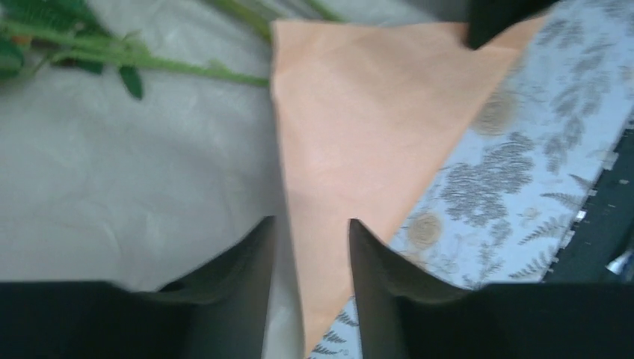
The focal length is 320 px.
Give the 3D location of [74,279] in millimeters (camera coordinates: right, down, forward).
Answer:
(-185, 73, 240)

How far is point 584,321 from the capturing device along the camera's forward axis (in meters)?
0.031

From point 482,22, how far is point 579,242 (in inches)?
7.83

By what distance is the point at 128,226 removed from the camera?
23.7 centimetres

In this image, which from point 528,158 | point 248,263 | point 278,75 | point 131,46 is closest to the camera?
point 248,263

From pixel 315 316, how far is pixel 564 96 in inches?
9.93

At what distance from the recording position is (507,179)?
25.3 centimetres

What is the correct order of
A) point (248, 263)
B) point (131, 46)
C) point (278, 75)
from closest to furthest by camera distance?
point (248, 263)
point (278, 75)
point (131, 46)

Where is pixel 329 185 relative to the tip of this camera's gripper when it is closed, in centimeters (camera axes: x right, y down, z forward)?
(0.9, -1.7, 6.7)

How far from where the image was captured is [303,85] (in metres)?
0.195

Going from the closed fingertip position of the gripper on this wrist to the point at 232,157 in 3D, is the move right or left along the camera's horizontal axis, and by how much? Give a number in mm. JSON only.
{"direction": "left", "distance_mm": 60}

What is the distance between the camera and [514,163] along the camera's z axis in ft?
0.825

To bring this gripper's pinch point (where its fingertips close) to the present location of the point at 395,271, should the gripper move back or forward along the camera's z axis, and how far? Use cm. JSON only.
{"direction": "back", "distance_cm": 6.4}

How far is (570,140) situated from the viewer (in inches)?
9.92

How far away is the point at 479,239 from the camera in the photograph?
0.852 ft

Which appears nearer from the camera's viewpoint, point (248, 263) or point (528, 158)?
point (248, 263)

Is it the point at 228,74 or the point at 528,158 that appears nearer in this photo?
the point at 228,74

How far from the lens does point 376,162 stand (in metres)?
0.222

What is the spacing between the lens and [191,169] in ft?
0.762

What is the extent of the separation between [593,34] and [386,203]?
0.668ft

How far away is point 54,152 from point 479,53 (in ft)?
1.027

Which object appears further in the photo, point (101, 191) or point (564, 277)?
point (564, 277)

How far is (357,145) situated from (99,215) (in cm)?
19.5

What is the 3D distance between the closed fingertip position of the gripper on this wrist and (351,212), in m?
0.076

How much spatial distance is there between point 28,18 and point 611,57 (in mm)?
411

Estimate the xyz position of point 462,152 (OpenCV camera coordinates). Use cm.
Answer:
(11.1, -2.4, 24.7)

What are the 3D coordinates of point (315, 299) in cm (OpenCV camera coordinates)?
(-0.2, 8.2, 22.7)
